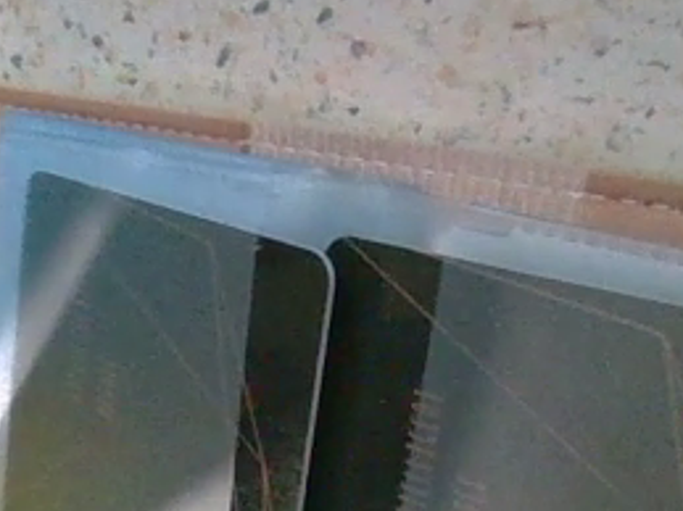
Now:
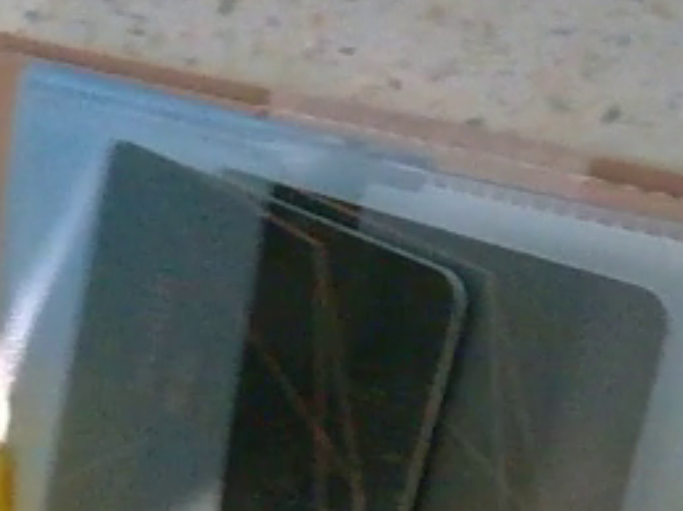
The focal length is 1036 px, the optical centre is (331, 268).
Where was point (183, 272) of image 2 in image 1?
[183, 342]
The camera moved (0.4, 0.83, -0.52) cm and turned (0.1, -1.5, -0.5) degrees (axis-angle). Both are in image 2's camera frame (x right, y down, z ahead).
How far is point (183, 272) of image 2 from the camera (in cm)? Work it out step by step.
In image 1: (183, 342)
Lens distortion: small
Corrected for the turn = (183, 342) rotated by (-0.1, 1.5, 0.5) degrees = (210, 342)
Shift in y = 342 − 272 = 70 px
Pixels from centre = 342 − 268 = 74 px
Depth = (focal length × move down − pixels from centre × move ahead) / shift = (1036 × 0.83 − 74 × (-0.52)) / 70 = (859.88 − (-38.48)) / 70 = 898.36 / 70 = 12.8 cm
